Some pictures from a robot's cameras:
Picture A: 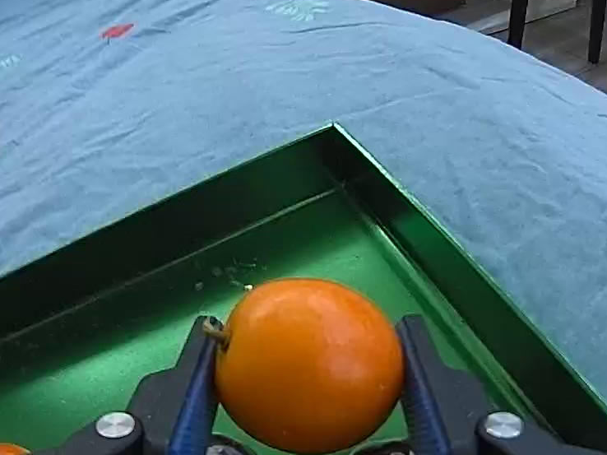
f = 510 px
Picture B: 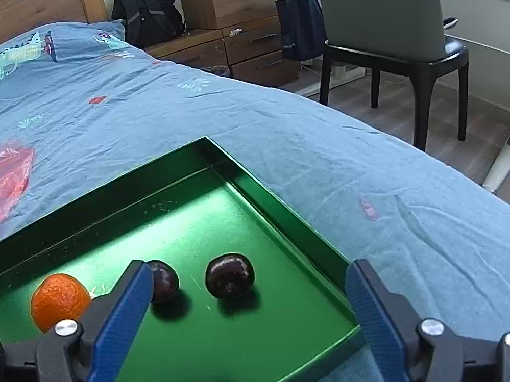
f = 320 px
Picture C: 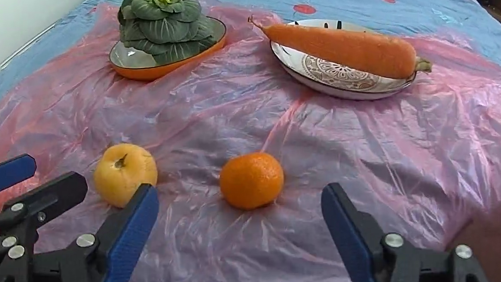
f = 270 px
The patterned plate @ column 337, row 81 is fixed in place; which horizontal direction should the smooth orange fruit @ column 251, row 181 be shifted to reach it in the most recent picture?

right

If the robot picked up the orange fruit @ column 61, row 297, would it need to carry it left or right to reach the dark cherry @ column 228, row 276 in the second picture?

right

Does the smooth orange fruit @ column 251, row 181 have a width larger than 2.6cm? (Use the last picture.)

Yes.

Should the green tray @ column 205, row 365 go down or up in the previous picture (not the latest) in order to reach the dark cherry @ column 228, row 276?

up

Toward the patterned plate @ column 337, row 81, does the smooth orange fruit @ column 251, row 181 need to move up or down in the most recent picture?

up

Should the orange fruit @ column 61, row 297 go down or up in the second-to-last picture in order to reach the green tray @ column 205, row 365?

down

